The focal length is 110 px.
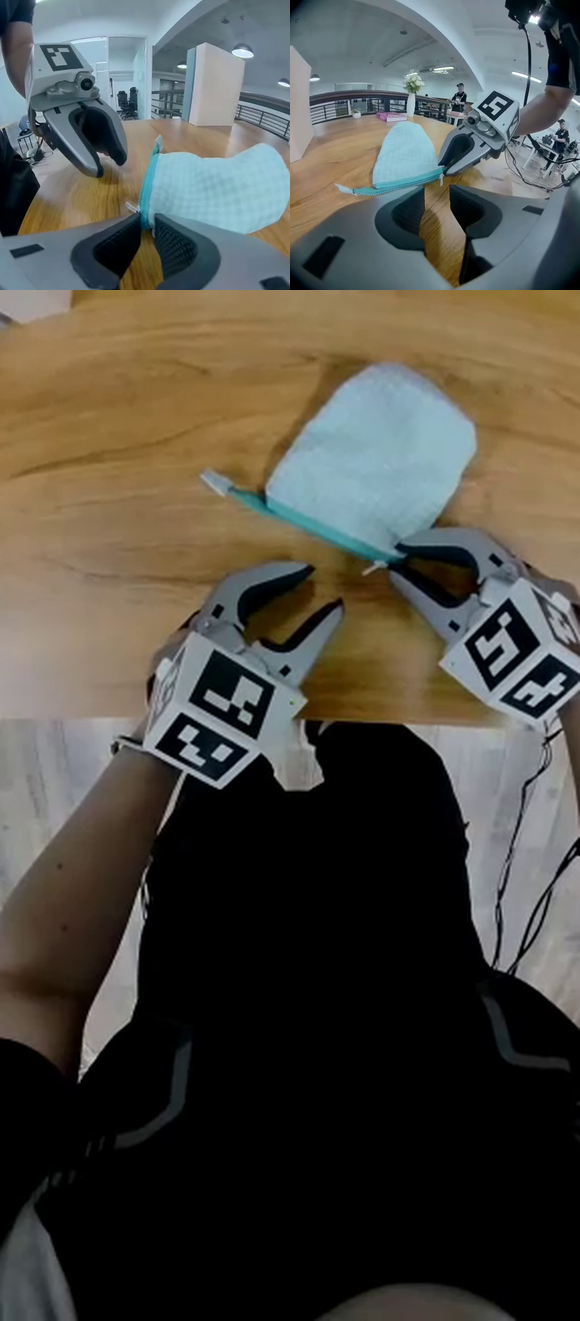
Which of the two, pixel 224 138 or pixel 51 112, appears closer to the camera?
pixel 51 112

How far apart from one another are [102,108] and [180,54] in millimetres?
5795

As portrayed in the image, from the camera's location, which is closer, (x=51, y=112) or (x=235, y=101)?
(x=51, y=112)

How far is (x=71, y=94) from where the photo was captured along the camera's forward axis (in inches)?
5.33

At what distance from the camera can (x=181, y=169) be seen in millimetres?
157

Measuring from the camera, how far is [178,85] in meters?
5.338

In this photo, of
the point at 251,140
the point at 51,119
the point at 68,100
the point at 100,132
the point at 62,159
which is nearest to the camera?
the point at 51,119

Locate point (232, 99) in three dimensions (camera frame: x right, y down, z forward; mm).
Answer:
(391, -215, 419)

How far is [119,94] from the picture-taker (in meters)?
4.679

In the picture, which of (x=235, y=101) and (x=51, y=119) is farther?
(x=235, y=101)

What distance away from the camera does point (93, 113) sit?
16.1 cm

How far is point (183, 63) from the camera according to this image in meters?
3.826

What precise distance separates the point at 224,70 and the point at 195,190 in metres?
0.496

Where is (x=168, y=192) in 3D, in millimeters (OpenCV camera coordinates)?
(28, 58, 127)

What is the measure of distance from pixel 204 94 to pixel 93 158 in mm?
444

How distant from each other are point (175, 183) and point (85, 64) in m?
0.220

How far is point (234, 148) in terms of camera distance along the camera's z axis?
263 millimetres

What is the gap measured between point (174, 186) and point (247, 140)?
0.395 meters

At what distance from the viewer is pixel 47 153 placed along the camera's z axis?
0.262 meters

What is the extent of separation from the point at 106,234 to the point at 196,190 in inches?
4.46

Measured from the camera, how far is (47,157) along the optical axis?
9.68 inches

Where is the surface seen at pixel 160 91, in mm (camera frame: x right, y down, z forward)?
(341, -1235, 2493)

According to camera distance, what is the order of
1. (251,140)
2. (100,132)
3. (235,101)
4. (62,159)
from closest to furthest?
(100,132) → (62,159) → (251,140) → (235,101)
